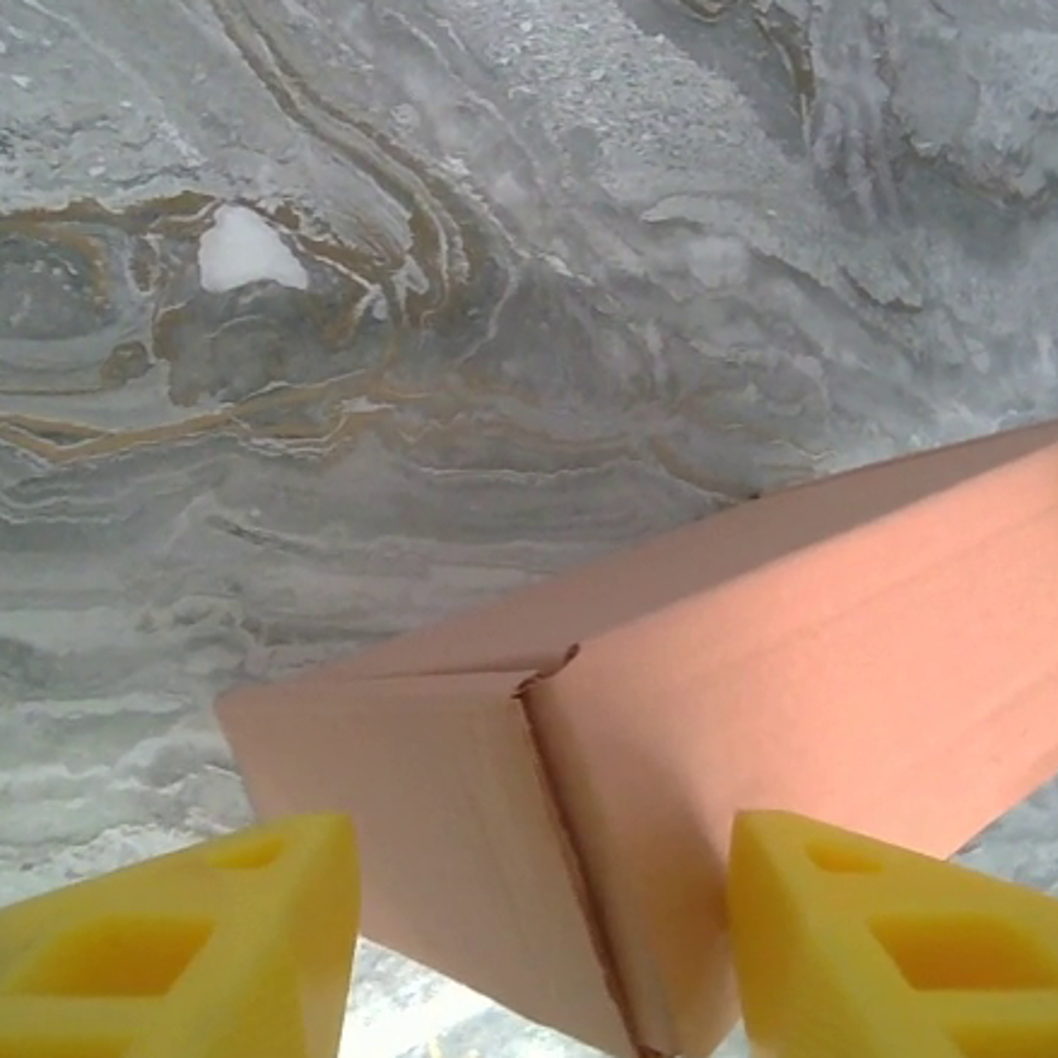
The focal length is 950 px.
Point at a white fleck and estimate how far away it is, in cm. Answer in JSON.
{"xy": [244, 249], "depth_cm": 18.7}
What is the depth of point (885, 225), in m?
0.31
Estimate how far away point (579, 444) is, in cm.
22.6
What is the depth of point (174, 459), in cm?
17.3
